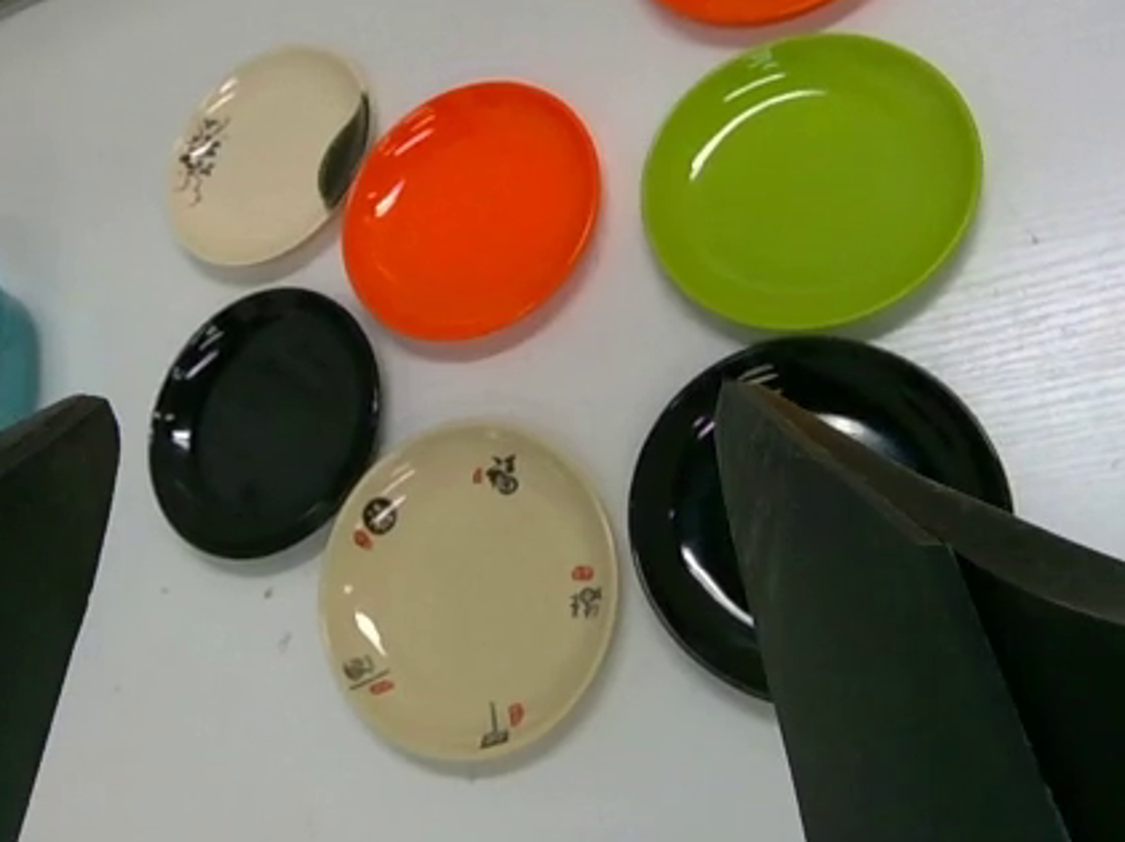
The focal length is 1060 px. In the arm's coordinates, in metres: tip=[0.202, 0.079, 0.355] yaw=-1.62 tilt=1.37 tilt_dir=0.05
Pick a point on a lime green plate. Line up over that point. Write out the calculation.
Lime green plate: at (811, 177)
Going straight down, the gripper lands at: (823, 667)
Error right in the picture ≈ 0.032 m
Error up in the picture ≈ 0.212 m
Picture right, in the arm's axes = (cos(yaw), sin(yaw)) = (cos(-1.62), sin(-1.62)) = (-0.049, -0.999)
Picture up, in the arm's axes = (-sin(yaw), cos(yaw)) = (0.999, -0.049)
Move = error right × picture right + error up × picture up = 0.032 × (-0.049, -0.999) + 0.212 × (0.999, -0.049) = (0.210, -0.042) m
New position = tip + move = (0.202, 0.079) + (0.210, -0.042) = (0.412, 0.037) m
Length of the move = √(0.210² + (-0.042)²) = 0.214 m
Already lined up (within 0.02 m)? 0.214 ≥ 0.02, so no
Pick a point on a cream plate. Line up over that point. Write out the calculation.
Cream plate: at (474, 562)
Going straight down, the gripper lands at: (823, 667)
Error right in the picture ≈ -0.150 m
Error up in the picture ≈ 0.057 m
Picture right, in the arm's axes = (cos(yaw), sin(yaw)) = (cos(-1.62), sin(-1.62)) = (-0.049, -0.999)
Picture up, in the arm's axes = (-sin(yaw), cos(yaw)) = (0.999, -0.049)
Move = error right × picture right + error up × picture up = -0.150 × (-0.049, -0.999) + 0.057 × (0.999, -0.049) = (0.064, 0.147) m
New position = tip + move = (0.202, 0.079) + (0.064, 0.147) = (0.266, 0.226) m
Length of the move = √(0.064² + 0.147²) = 0.160 m
Already lined up (within 0.02 m)? 0.160 ≥ 0.02, so no
